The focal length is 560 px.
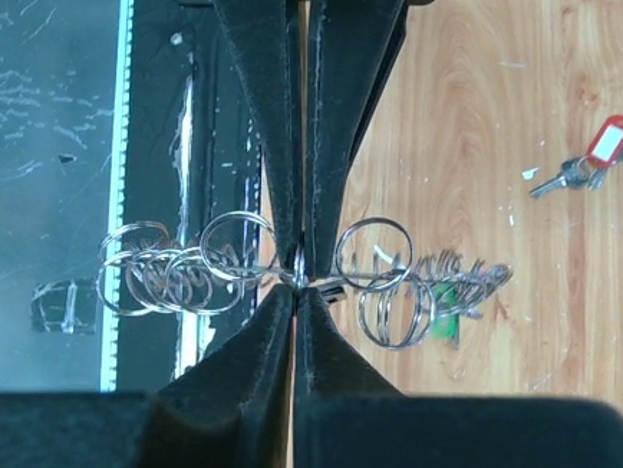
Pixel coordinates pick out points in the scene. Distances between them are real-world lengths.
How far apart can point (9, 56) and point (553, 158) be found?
48.2 cm

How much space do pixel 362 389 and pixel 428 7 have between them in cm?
46.0

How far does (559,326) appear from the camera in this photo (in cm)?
45.9

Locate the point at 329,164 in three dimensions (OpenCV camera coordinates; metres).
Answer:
(0.004, -0.015, 0.123)

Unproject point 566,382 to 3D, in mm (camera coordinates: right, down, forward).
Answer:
(210, 123, 456)

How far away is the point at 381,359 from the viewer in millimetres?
466

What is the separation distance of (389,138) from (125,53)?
242 millimetres

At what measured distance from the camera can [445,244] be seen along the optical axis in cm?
46.7

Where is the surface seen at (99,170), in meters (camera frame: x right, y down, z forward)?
(-0.183, -0.056, 0.485)

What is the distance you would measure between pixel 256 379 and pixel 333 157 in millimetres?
55

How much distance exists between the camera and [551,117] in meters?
0.466

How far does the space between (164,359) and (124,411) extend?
466mm

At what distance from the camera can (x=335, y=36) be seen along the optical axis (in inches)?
4.13

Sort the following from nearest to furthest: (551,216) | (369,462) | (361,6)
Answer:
(369,462)
(361,6)
(551,216)

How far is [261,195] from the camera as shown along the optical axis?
0.479m

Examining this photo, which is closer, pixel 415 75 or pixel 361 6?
pixel 361 6

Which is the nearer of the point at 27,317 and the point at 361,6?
the point at 361,6

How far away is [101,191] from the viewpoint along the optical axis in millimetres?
484

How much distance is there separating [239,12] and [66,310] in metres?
0.440

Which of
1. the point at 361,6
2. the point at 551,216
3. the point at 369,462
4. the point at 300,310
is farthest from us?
the point at 551,216

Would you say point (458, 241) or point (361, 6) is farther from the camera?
point (458, 241)

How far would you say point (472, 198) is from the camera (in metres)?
0.467

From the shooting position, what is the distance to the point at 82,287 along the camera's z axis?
0.482 metres
